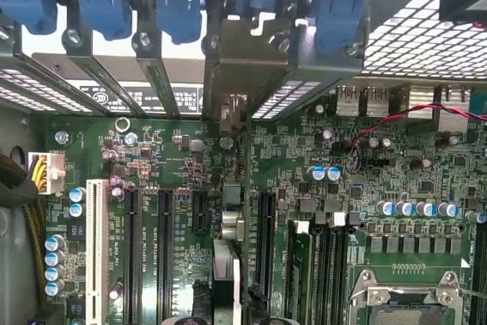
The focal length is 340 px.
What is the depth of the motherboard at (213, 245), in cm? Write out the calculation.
Actual size ≈ 27.3 cm
Edges: (46, 255), (476, 230)
Apparent size = √((476 − 46)² + (255 − 230)²) = 431 px
Depth = focal length × actual size / apparent size = 340 × 27.3 / 431 = 21.5 cm
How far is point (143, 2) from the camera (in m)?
0.09
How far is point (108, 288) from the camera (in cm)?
20.8
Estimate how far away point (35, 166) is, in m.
0.18
